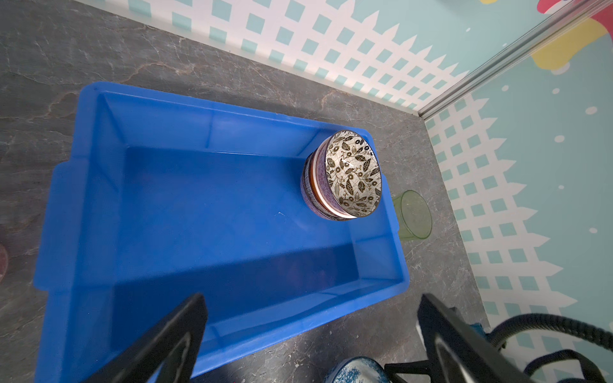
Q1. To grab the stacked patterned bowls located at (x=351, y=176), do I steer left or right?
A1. right

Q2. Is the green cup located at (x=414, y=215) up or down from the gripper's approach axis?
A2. down

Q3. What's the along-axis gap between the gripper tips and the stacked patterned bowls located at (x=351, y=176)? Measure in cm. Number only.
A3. 26.0

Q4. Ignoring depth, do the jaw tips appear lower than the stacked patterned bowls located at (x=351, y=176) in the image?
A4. yes

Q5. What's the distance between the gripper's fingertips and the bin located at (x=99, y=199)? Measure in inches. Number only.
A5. 8.6

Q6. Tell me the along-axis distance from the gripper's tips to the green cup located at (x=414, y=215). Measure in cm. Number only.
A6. 24.9

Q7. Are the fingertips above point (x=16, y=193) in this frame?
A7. no

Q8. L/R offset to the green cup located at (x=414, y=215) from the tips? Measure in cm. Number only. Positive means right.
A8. 18.6

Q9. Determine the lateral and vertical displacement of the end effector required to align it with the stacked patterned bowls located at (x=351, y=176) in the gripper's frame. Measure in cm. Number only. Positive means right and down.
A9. 7.2, 5.9

